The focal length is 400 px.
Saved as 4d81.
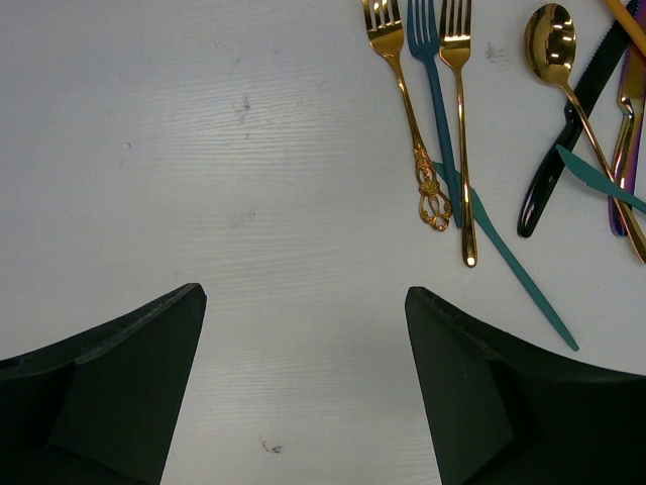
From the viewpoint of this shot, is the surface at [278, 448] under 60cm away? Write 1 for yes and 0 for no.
1
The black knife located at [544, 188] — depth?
Approximately 30.1cm.
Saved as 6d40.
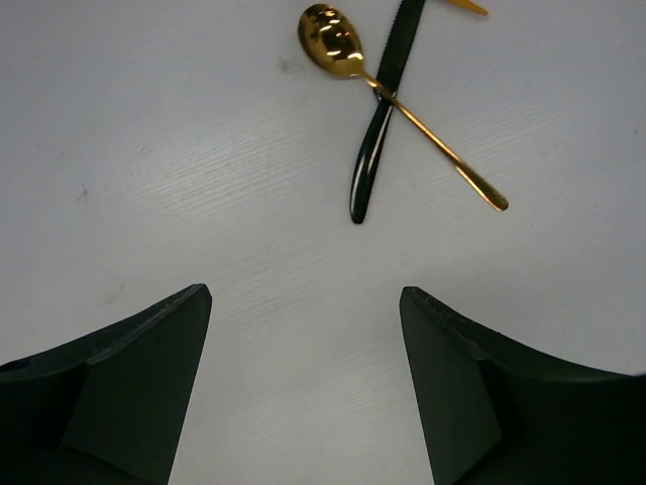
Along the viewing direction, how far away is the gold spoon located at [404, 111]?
Approximately 30.0cm.
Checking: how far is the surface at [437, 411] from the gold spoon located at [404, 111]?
Approximately 24.7cm.
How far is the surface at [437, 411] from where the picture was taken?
Approximately 10.4cm.
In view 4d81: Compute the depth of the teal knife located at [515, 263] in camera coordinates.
Approximately 30.7cm.
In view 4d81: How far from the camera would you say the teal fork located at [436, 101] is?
Approximately 29.6cm.
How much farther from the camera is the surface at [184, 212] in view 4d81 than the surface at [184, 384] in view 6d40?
18.2cm.
